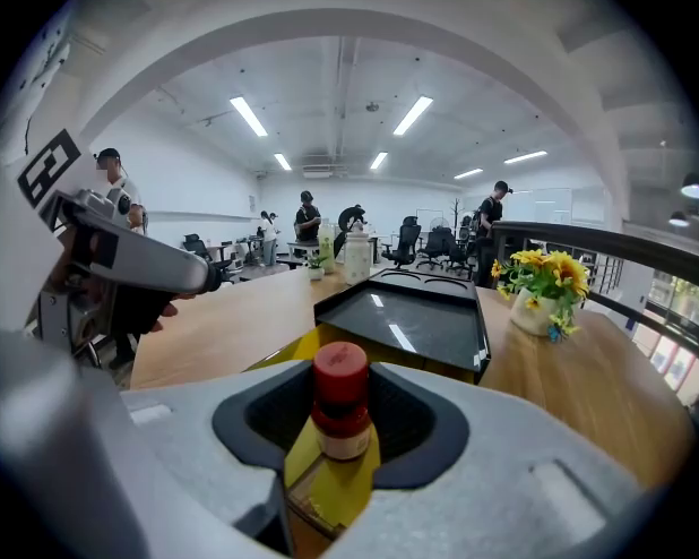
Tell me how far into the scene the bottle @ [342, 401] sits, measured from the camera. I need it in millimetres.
The bottle @ [342, 401] sits about 83 mm away.
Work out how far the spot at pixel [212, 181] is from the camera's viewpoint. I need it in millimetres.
Its depth is about 2951 mm.
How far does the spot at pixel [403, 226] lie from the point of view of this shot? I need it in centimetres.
It's roughly 264.2 cm from the lens.
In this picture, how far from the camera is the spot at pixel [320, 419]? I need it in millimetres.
The depth is 88 mm.
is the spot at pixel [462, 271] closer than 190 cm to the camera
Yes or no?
No.
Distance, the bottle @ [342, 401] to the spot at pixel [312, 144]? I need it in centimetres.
It comes to 538.3 cm.
